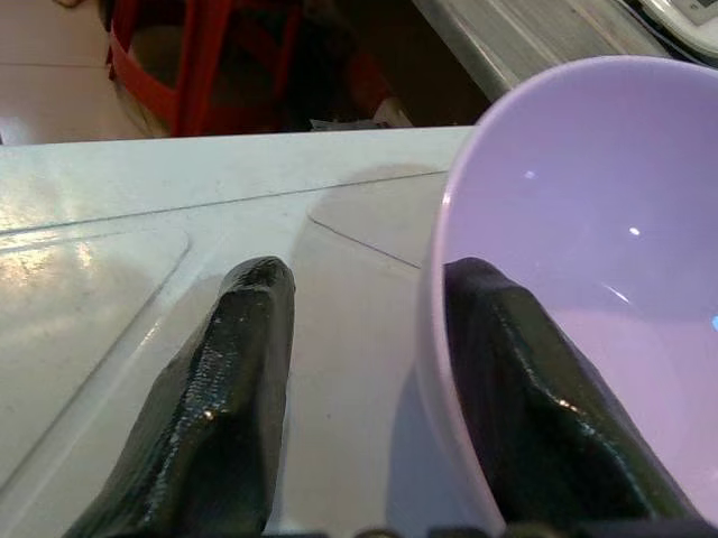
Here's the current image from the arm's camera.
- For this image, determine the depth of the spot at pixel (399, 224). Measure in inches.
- It's roughly 6.0in from the lens.
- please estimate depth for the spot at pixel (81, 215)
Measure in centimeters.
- Approximately 10.8cm.
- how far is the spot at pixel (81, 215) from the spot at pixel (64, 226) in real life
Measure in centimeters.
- Just about 0.5cm.
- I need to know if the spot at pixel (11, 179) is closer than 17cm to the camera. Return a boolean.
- True
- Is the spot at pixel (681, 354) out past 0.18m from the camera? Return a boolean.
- False
